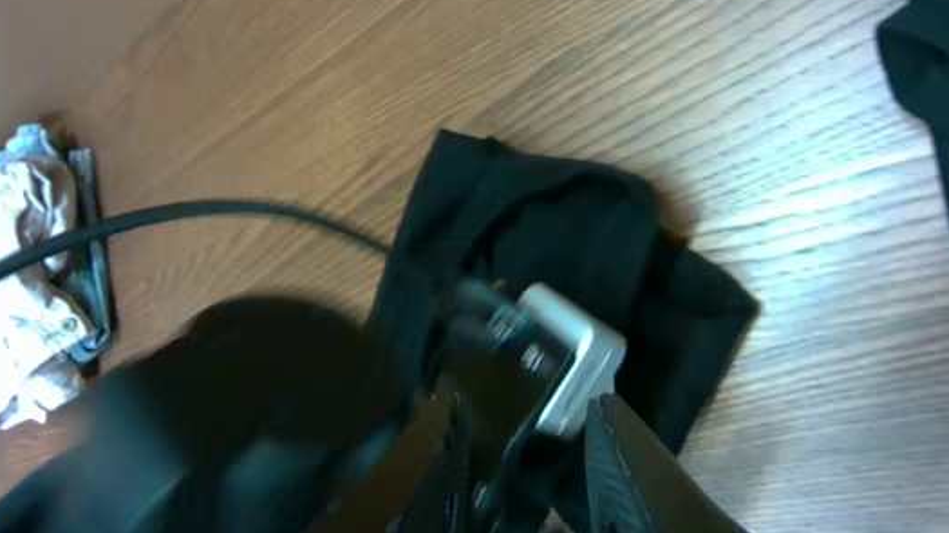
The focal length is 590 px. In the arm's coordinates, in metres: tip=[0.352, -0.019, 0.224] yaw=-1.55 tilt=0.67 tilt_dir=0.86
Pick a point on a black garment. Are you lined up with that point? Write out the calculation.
Black garment: pixel (523, 219)
Spot straight below the gripper: (761, 280)
Gap right in the image ~ -0.112 m
Gap up in the image ~ 0.029 m
Image right, in the arm's axes = (cos(yaw), sin(yaw)) = (cos(-1.55), sin(-1.55)) = (0.021, -1.000)
Image up, in the arm's axes = (-sin(yaw), cos(yaw)) = (1.000, 0.021)
Move = gap right * image right + gap up * image up = -0.112 * (0.021, -1.000) + 0.029 * (1.000, 0.021) = (0.027, 0.113) m
New position = tip + move = (0.352, -0.019) + (0.027, 0.113) = (0.379, 0.094) m
Length of the move = sqrt(0.027**2 + 0.113**2) = 0.116 m
Lined up (within 0.02 m)? 0.116 >= 0.02, so no
